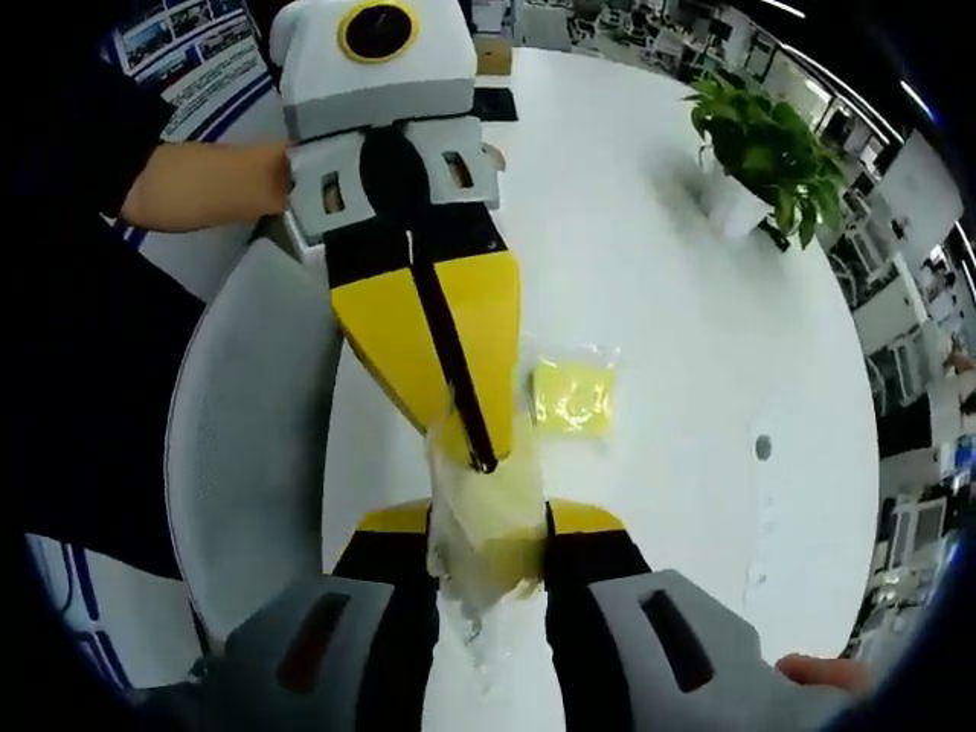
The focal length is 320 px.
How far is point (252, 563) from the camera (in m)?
0.218
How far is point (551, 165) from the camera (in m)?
0.527
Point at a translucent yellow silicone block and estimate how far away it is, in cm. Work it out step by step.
Pixel: (571, 389)
Edges: (570, 433), (574, 361)
Size in the image = √((574 − 570)² + (433 − 361)²) = 72 px
Physical size ≈ 7.6 cm
Distance = focal length × physical size ÷ size in the image = 320 × 7.6 ÷ 72 = 33.8 cm
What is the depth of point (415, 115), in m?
0.098
